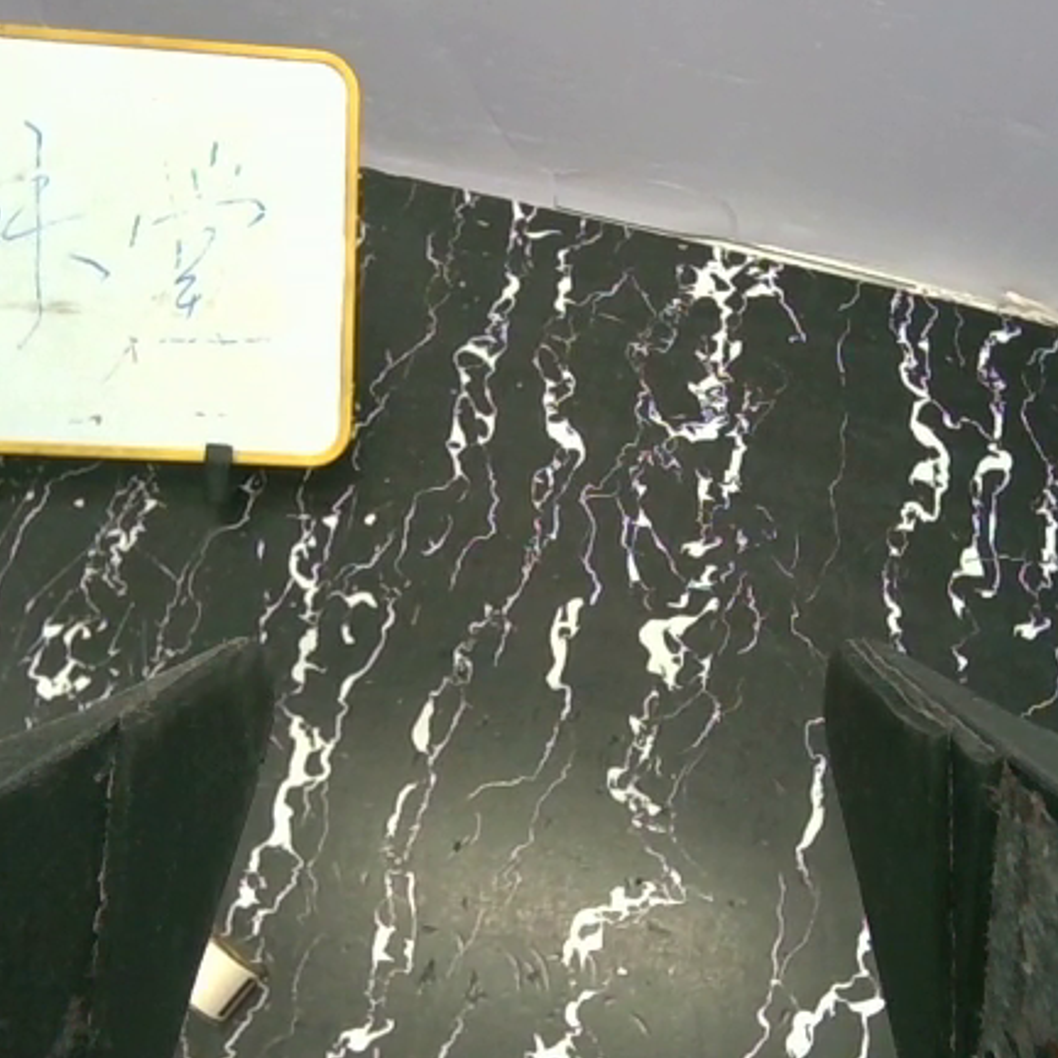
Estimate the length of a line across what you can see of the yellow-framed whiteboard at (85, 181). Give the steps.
Actual span ≈ 21.0 cm
Endpoints: (74, 454), (92, 33)
Span in the image = √((92 - 74)² + (454 - 33)²) = 421 px
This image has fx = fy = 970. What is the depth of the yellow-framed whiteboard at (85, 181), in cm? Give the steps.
Depth = focal length × actual span / span in the image = 970 × 21.0 / 421 = 48.4 cm
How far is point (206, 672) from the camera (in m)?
0.123
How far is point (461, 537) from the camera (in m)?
0.528
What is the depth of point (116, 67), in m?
0.478
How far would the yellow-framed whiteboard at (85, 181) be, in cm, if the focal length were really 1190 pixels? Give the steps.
Depth = focal length × actual span / span in the image = 1190 × 21.0 / 421 = 59.4 cm
